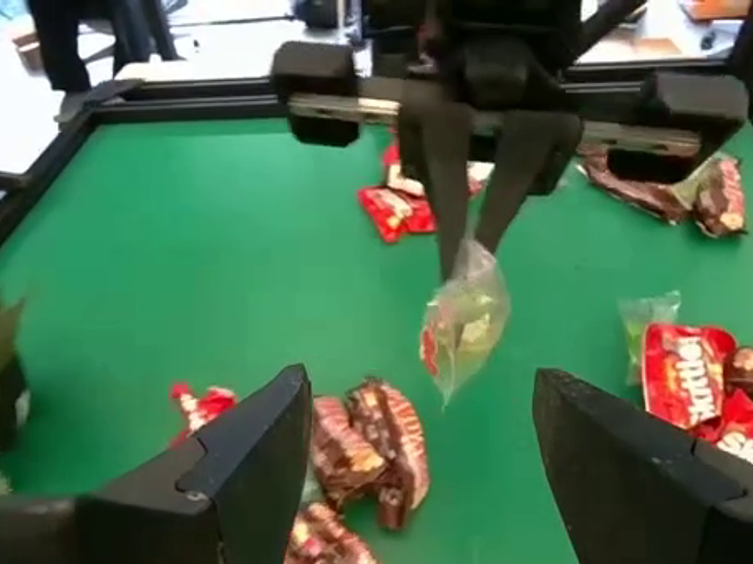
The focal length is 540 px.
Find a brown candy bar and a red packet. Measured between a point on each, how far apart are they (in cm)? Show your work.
Brown candy bar: at (383, 417), depth ≈ 31.3 cm
Red packet: at (687, 350), depth ≈ 30.9 cm
Offset in the image plane ≈ 18.0 cm
Depth offset = 31.3 - 30.9 = 0.4 cm
Straight-line distance = √(offset in the image plane² + depth offset²) = √(18.0² + 0.4²) = 18.0 cm
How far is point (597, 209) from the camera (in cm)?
45.7
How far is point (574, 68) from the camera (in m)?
0.598
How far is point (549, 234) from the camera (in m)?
0.441
